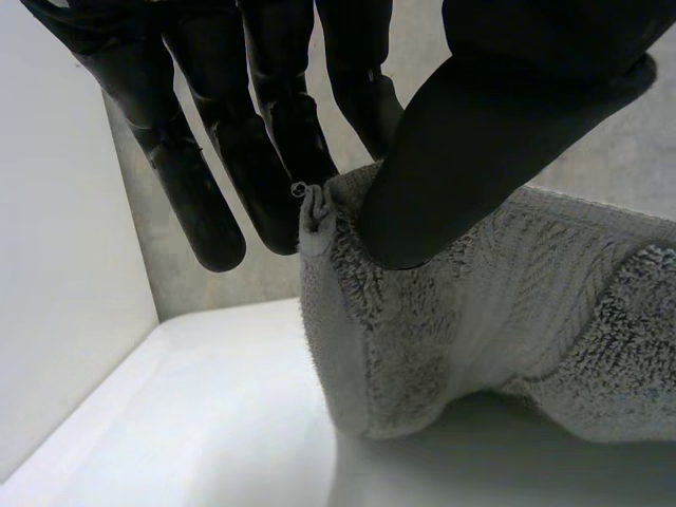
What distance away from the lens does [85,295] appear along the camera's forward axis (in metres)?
0.50

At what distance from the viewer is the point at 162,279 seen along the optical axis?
27.37 inches

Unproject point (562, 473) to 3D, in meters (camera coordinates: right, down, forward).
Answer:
(0.143, 0.138, 0.262)

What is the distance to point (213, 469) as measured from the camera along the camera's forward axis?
0.31 m

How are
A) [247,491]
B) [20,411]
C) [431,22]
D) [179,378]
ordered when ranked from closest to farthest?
[247,491]
[20,411]
[179,378]
[431,22]

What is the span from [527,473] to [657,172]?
647 millimetres

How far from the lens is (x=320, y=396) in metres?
0.39

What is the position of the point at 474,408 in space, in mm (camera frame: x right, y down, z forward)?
(111, 124, 337)

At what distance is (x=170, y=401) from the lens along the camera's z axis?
0.42 metres

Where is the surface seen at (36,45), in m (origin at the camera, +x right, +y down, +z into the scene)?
(-0.361, -0.252, 0.491)

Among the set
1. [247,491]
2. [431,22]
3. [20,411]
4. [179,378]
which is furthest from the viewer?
[431,22]

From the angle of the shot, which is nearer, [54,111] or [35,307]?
[35,307]

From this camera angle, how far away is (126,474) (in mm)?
322

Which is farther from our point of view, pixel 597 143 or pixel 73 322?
pixel 597 143

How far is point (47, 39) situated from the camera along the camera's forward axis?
51.3 centimetres

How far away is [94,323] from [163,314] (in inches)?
7.66

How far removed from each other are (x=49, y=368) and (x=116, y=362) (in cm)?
11.9

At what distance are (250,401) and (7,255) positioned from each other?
0.896ft

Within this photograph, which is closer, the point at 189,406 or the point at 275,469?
the point at 275,469

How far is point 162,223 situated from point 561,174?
659 millimetres

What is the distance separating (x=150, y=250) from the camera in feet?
2.24

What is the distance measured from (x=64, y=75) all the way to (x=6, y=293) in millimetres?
314

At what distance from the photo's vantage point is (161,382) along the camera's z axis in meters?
0.47
